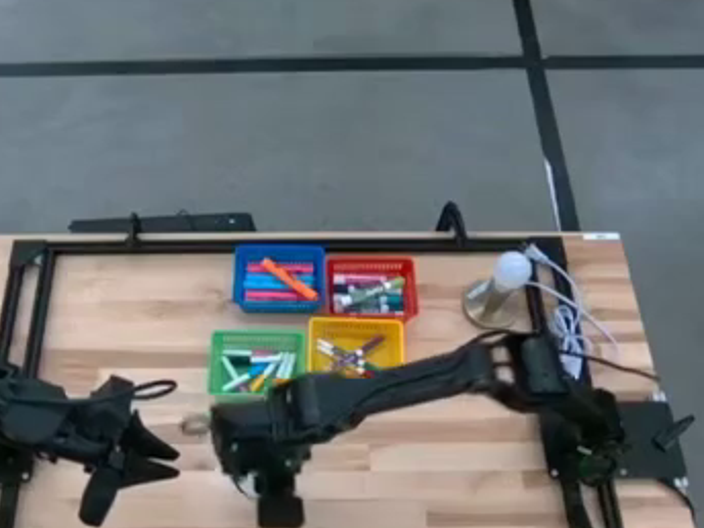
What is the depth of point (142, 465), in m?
0.737
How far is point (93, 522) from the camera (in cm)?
69.1
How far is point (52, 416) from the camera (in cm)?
63.9
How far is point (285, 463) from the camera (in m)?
0.851
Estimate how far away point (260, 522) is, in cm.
84.9
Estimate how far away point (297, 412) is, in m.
0.748
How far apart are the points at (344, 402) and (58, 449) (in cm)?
32.0
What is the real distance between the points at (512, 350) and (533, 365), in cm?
2.9
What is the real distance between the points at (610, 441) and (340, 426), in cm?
41.6
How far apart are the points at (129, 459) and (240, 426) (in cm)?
13.6
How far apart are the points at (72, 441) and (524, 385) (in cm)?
49.8
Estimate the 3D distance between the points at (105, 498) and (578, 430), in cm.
63.0
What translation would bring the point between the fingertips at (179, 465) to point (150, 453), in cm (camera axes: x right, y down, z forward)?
-3.5, -1.4, 0.5
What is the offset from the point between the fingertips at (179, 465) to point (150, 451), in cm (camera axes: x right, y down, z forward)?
-3.5, -1.7, 0.3
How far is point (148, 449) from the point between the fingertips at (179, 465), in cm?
4.2
